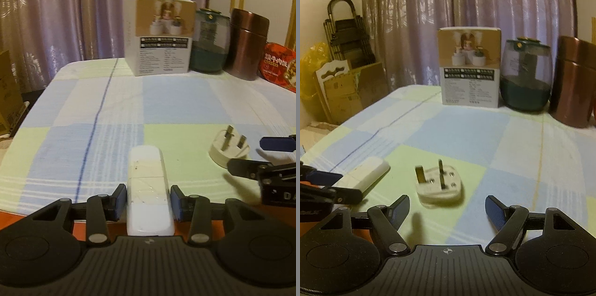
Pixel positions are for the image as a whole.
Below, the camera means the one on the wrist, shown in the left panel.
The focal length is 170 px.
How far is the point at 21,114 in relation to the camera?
33.85 inches

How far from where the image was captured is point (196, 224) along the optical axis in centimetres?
7.2

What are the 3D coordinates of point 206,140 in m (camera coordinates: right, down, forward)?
(0.083, -0.010, 0.239)

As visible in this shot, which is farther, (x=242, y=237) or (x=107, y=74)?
(x=107, y=74)

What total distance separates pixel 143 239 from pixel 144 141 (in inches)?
7.01

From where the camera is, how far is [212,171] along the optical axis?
203 millimetres

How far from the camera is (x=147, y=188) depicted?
0.149 metres

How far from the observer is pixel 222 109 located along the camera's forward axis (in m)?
0.296

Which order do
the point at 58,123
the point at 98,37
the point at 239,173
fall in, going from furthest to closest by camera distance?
the point at 98,37, the point at 58,123, the point at 239,173

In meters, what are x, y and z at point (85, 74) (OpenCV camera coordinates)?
(-0.155, -0.182, 0.385)

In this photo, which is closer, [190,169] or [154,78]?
[190,169]

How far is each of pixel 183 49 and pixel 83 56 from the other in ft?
3.543

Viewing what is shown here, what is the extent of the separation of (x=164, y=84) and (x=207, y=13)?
0.210 m

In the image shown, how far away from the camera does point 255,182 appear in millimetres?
189

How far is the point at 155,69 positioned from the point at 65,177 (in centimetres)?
30.0

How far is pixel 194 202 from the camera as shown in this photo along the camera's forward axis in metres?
0.104

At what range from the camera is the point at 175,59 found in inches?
14.22
